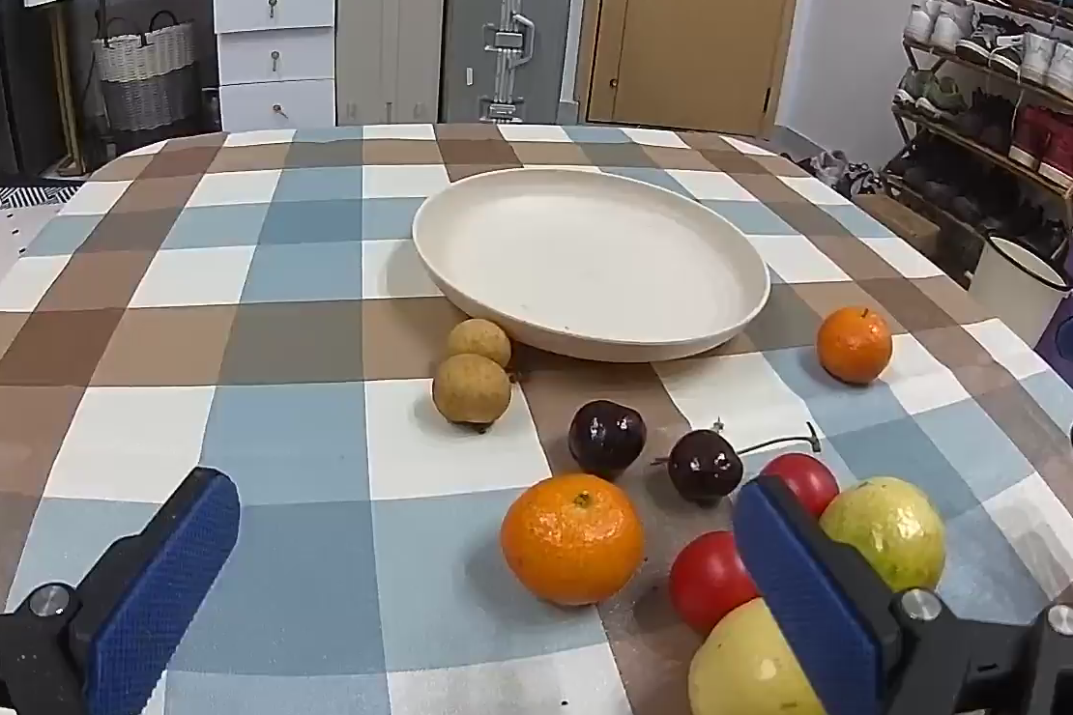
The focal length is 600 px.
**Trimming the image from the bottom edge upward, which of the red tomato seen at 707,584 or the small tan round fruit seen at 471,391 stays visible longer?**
the small tan round fruit

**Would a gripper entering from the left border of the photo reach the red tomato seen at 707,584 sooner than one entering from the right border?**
no

